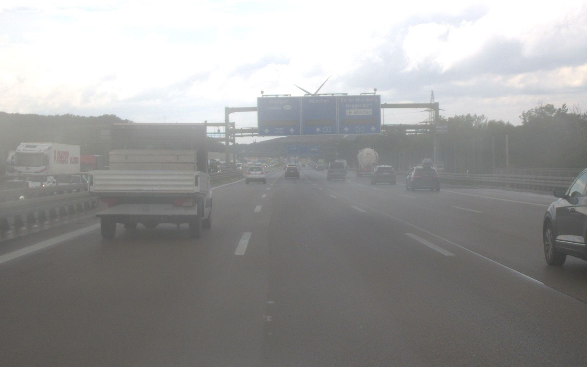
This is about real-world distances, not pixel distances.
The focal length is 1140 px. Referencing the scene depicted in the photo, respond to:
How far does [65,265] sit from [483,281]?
607 centimetres

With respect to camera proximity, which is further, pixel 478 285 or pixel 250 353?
pixel 478 285

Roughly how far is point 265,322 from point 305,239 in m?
11.7

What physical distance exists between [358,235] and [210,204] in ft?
10.5

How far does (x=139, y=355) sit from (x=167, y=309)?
2.58m

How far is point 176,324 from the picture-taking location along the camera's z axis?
10605mm

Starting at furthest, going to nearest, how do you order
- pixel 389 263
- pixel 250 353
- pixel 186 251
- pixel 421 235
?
1. pixel 421 235
2. pixel 186 251
3. pixel 389 263
4. pixel 250 353

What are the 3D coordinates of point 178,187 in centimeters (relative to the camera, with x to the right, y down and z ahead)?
(-201, 7, 1989)

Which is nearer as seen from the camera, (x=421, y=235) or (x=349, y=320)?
(x=349, y=320)

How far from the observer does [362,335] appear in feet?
32.8

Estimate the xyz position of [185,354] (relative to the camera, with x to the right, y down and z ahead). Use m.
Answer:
(-0.85, 1.34, 9.01)

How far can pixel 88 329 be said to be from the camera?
10478 mm

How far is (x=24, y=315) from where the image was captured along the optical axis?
442 inches

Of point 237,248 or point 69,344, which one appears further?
point 237,248

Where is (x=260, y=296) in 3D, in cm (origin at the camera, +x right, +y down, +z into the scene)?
(-38, 127, 1298)

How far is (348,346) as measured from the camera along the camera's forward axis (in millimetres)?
9475

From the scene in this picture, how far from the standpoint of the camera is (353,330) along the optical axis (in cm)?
1026

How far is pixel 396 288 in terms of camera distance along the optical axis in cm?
1392

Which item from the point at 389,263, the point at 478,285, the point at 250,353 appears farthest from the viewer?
the point at 389,263

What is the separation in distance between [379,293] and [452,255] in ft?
18.3

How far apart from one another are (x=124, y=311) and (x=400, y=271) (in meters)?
5.34

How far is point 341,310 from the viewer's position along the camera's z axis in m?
11.8

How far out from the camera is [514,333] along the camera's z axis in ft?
33.8
